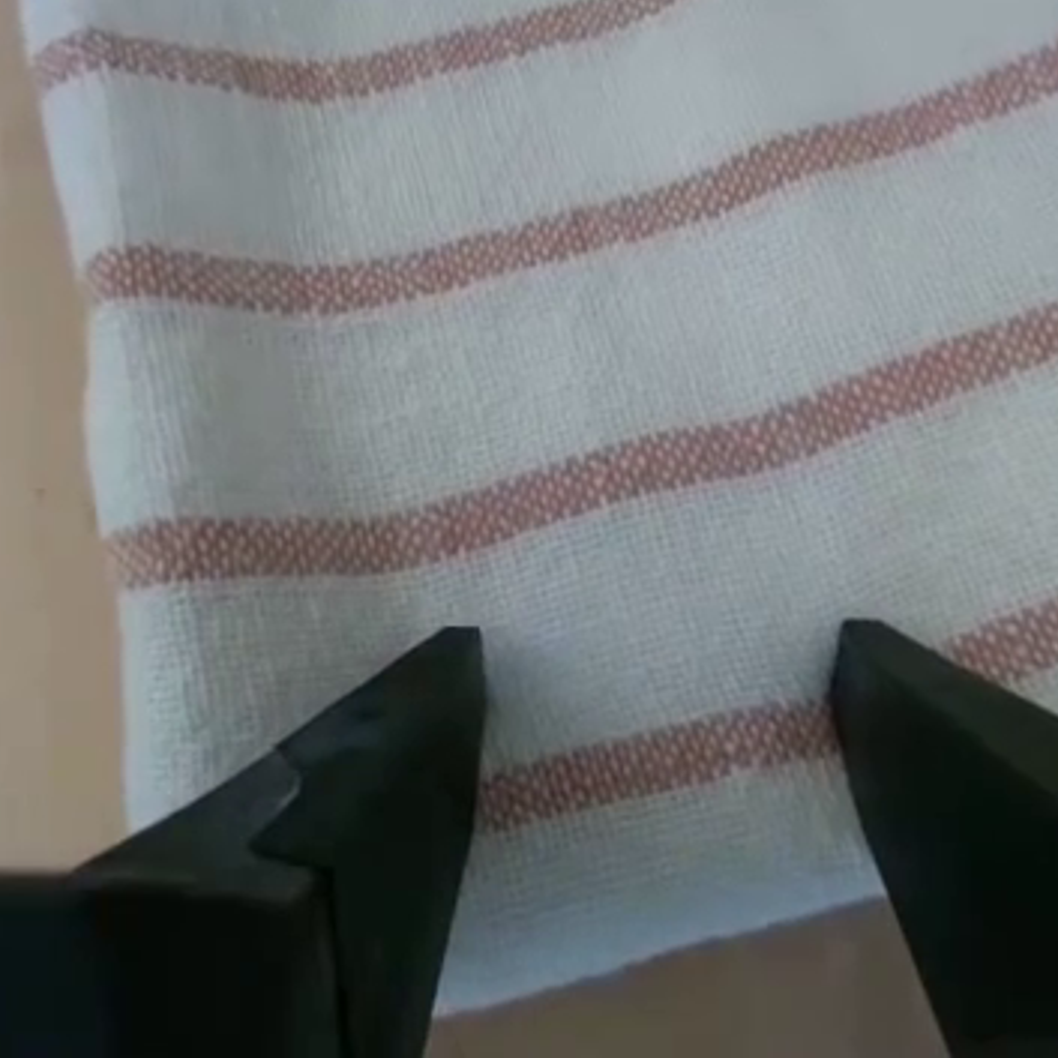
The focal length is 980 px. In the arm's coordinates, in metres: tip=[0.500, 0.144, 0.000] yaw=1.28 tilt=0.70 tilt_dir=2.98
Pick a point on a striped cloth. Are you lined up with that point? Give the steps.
Striped cloth: at (684, 319)
Where the gripper would land, going straight down: (667, 687)
Offset right in the picture ≈ 0.003 m
Offset up in the picture ≈ 0.046 m
Picture right, in the arm's axes = (cos(yaw), sin(yaw)) = (cos(1.28), sin(1.28)) = (0.287, 0.958)
Picture up, in the arm's axes = (-sin(yaw), cos(yaw)) = (-0.958, 0.287)
Move = offset right × picture right + offset up × picture up = 0.003 × (0.287, 0.958) + 0.046 × (-0.958, 0.287) = (-0.043, 0.016) m
Goal = tip + move = (0.500, 0.144) + (-0.043, 0.016) = (0.457, 0.160) m
Length of the move = √((-0.043)² + 0.016²) = 0.046 m
Lined up (within 0.02 m)? 0.046 ≥ 0.02, so no
